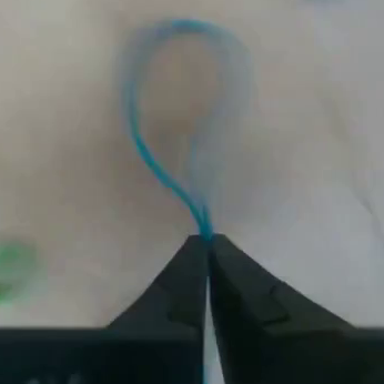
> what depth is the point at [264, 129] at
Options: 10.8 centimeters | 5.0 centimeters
10.8 centimeters
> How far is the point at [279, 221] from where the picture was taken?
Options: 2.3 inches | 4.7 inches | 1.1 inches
4.7 inches
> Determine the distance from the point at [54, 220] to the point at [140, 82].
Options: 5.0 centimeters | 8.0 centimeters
5.0 centimeters
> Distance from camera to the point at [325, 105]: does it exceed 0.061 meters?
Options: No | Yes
Yes
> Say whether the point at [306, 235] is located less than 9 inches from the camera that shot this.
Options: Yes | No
Yes
